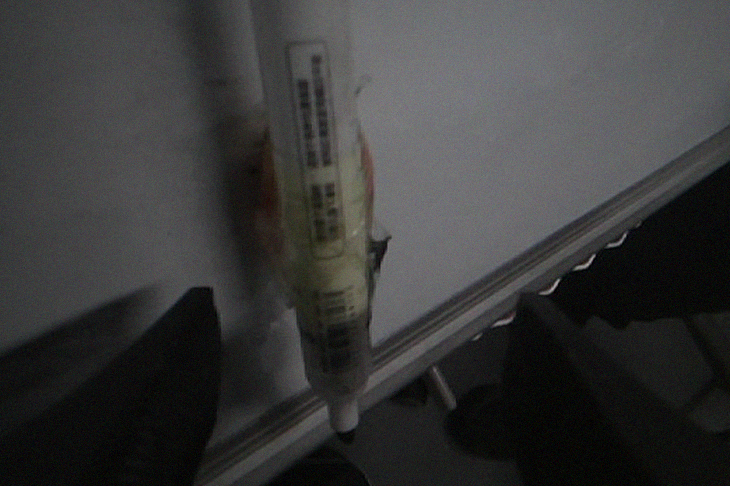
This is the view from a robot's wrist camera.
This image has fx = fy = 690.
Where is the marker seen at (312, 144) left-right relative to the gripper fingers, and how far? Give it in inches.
0.3 in left.
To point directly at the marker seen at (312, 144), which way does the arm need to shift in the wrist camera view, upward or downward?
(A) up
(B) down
A
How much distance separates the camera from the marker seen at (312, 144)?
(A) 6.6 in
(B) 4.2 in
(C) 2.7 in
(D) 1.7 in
B
